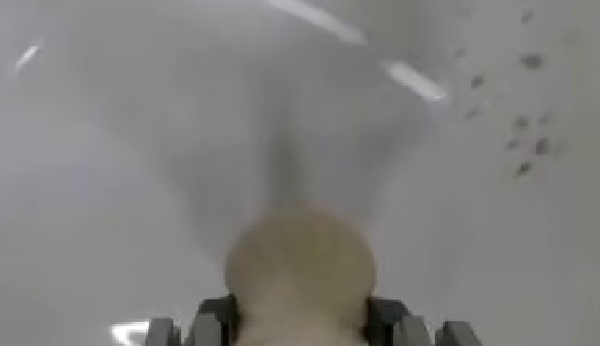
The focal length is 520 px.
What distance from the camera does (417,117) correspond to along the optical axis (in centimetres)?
32.4

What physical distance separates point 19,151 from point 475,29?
29.0cm

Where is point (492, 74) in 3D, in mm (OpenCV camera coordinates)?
(124, -63, 343)

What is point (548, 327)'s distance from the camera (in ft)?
1.106

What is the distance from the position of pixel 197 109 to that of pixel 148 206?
6.5cm

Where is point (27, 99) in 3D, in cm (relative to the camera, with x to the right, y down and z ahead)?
(-15.6, -4.2, 29.1)

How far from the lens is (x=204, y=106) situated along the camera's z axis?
31.3cm

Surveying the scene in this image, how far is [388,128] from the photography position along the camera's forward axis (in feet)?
1.066

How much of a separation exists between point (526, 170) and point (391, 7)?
0.446 ft

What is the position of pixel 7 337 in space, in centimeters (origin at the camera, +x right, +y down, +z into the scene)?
(-16.7, 9.3, 28.4)

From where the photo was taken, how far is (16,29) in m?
0.284

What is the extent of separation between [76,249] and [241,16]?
6.64 inches

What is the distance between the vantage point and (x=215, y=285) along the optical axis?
1.008 ft

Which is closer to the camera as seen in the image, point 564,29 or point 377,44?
point 377,44

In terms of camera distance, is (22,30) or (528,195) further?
(528,195)

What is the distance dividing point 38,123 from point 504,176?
0.944 ft

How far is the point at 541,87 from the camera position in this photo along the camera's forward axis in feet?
1.140

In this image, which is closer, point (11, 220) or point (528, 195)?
point (11, 220)

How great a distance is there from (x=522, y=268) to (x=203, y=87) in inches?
9.09

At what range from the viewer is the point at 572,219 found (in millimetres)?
344

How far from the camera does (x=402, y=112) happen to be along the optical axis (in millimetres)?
325
